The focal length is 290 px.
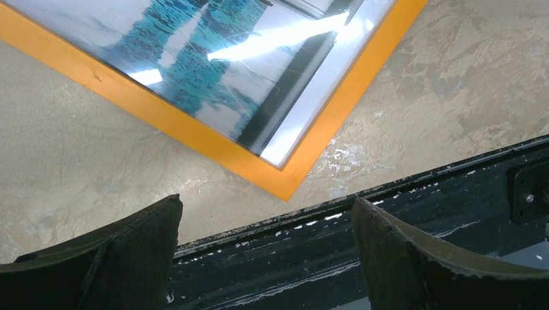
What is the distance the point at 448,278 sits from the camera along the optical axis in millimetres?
63

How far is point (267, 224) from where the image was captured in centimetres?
27.5

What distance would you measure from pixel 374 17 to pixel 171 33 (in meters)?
0.160

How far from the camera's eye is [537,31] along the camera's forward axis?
0.869ft

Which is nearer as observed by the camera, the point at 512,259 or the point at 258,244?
the point at 258,244

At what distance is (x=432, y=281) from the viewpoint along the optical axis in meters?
0.070

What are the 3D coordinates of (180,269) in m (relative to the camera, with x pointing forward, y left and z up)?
(0.272, 0.087, -0.108)

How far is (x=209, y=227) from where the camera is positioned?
26.3 centimetres

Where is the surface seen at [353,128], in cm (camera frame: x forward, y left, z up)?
(26.0, -7.2, 2.4)

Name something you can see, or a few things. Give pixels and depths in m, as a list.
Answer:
- black rail (424,206): 0.301 m

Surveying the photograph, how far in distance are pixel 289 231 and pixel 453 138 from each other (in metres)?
0.187

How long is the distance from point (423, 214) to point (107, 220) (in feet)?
1.003

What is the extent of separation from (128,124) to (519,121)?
1.223 ft

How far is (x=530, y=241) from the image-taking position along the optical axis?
13.34 inches

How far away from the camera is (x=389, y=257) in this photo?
0.096 metres

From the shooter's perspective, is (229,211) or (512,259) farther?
(512,259)

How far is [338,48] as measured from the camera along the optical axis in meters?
0.234

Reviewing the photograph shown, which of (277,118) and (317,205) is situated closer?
(277,118)
